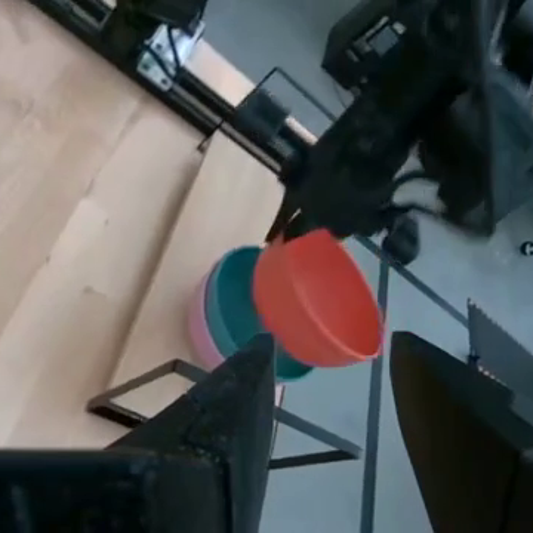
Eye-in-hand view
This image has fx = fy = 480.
**Is the teal bowl at (240, 302) within reach for the gripper fingertips if they can only go 230 millimeters in a straight line? Yes or no?**
no

**Is the pink bowl at (203, 329) farther left than the robot hand? Yes or no?**
yes

**Would the fingertips overshoot the level of the pink bowl at (203, 329) were the gripper moved 200 millimeters forward along its axis? Yes or no?**
no

